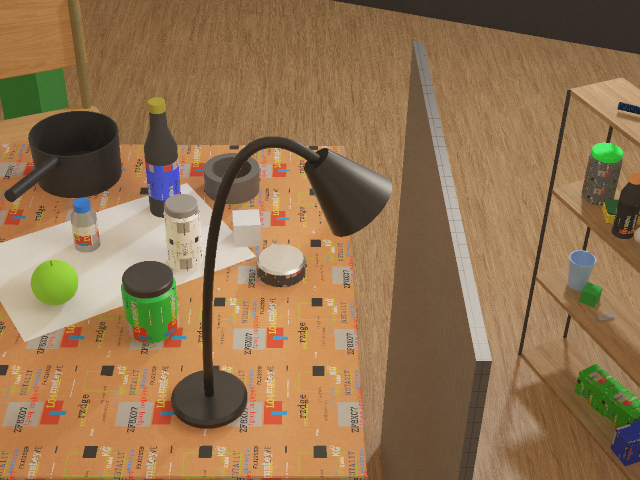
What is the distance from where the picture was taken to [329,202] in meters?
1.270

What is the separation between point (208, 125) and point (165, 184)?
7.015 feet

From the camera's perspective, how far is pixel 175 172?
73.41 inches

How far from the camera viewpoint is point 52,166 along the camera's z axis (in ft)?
6.147

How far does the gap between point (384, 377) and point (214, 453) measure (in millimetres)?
1473

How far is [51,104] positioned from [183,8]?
1453 millimetres

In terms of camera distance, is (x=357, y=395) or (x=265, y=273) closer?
(x=357, y=395)

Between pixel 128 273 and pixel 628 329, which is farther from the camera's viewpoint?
pixel 628 329

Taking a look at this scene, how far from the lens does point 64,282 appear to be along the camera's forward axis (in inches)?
65.68

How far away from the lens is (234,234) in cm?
182.3

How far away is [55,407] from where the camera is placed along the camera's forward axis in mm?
1523

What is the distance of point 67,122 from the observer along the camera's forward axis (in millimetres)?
2036

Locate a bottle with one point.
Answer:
[160,159]

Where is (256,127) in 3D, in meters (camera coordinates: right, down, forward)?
(-0.247, -0.437, 3.964)

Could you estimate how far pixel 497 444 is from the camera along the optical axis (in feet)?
8.860

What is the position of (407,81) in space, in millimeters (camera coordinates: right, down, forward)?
(367, -665, 4282)

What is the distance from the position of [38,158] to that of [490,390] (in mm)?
1490

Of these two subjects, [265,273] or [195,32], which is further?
[195,32]
